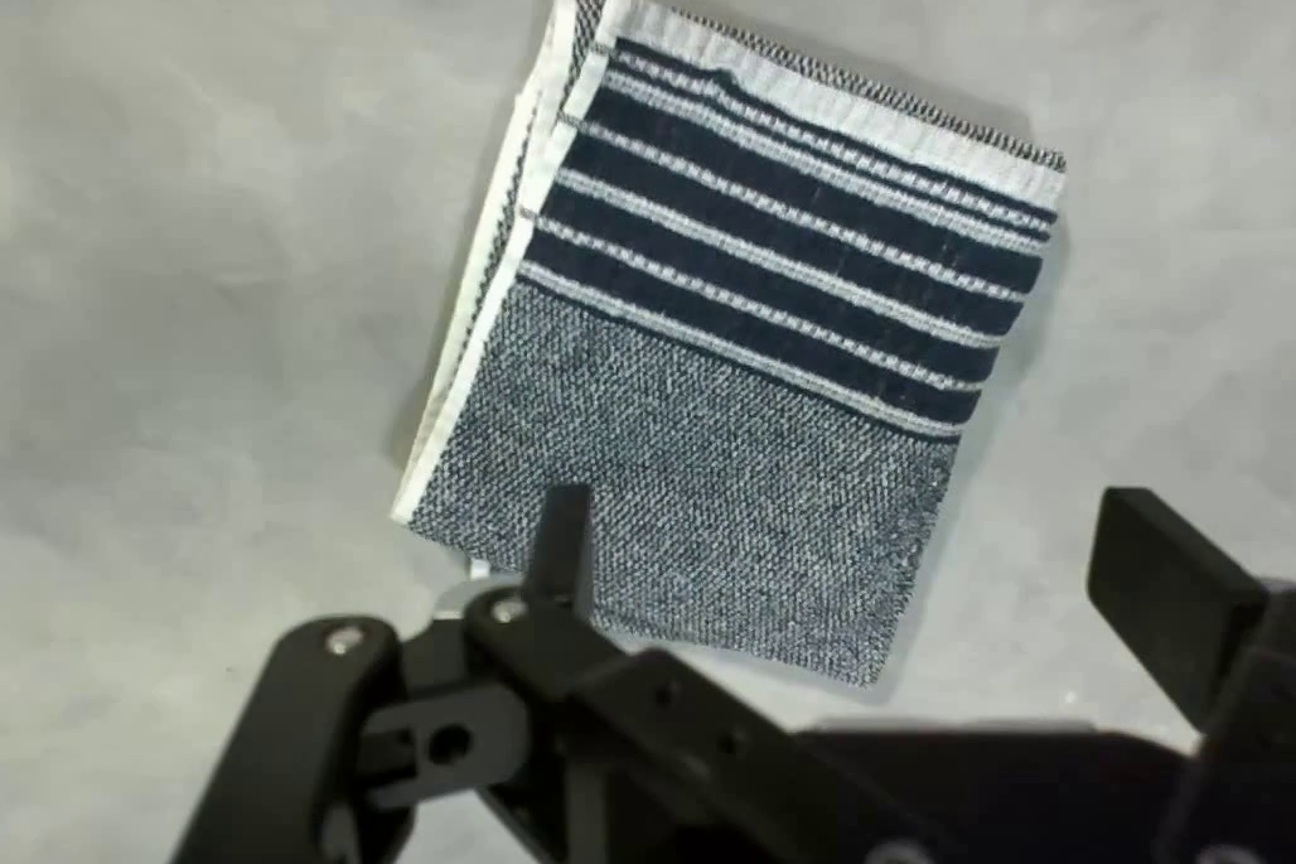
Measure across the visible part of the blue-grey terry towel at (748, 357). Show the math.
True span: about 22.3 cm
Opposite edges: (472, 251), (957, 438)
Span in the image = sqrt((957 - 472)^2 + (438 - 251)^2) = 520 px
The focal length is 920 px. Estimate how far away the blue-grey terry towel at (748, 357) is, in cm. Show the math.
Distance = focal length * true span / span in the image = 920 * 22.3 / 520 = 39.5 cm
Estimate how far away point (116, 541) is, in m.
0.428
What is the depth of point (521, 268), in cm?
38.2
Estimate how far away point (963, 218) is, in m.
0.377
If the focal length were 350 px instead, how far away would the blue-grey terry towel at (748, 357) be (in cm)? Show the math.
Distance = focal length * true span / span in the image = 350 * 22.3 / 520 = 15.0 cm
